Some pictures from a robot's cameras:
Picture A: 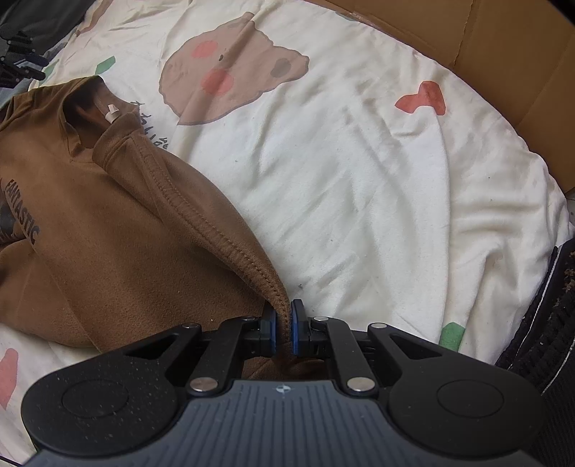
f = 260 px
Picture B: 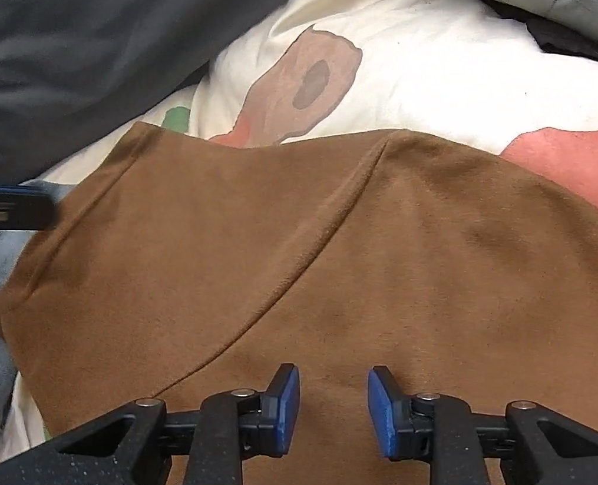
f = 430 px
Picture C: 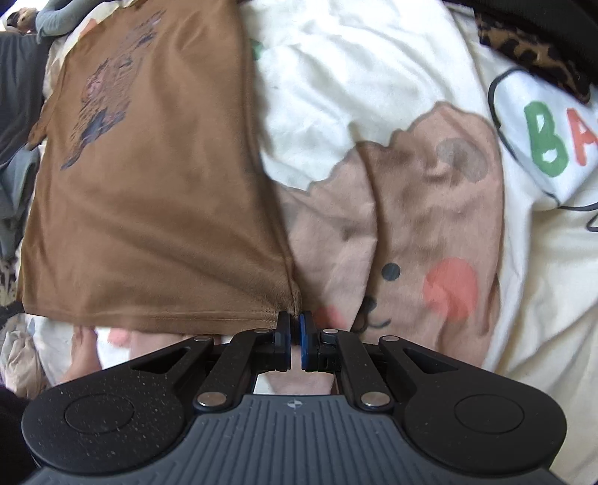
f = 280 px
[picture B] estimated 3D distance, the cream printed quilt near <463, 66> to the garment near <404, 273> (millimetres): 119
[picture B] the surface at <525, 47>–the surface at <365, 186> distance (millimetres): 128
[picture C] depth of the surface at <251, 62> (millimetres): 183
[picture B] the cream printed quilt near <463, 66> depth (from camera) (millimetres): 210
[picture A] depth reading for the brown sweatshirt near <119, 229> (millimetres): 148
